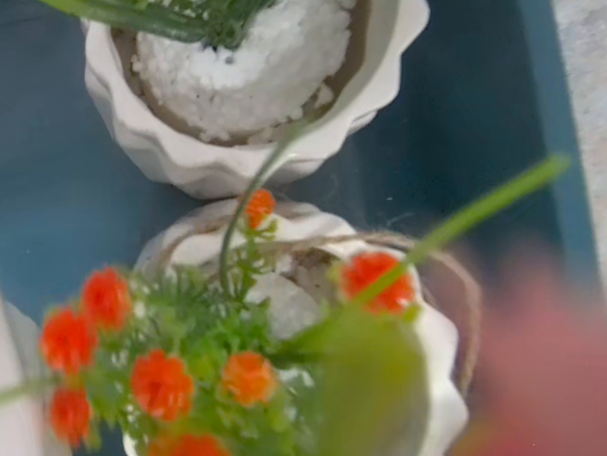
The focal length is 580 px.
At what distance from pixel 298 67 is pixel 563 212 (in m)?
0.069

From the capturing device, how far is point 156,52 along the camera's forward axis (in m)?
0.159

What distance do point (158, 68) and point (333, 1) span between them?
0.151ft

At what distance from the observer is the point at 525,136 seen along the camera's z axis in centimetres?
17.7

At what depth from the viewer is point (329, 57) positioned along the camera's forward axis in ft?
0.527

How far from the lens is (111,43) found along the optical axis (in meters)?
0.153

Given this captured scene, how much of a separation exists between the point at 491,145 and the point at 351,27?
53 millimetres

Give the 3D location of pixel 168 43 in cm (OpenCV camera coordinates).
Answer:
(-3.6, -4.8, 15.9)

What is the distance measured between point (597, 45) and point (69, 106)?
17.4 centimetres

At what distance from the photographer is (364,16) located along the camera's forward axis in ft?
0.513

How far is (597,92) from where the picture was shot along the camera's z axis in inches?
9.35

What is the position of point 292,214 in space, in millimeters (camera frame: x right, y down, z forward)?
(-4, -3, 155)

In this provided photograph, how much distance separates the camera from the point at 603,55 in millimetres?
238

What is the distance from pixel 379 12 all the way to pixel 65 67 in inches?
4.26

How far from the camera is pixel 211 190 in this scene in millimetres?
179

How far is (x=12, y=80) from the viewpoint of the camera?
0.630ft

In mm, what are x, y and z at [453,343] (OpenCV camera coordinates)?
(29, 24, 150)
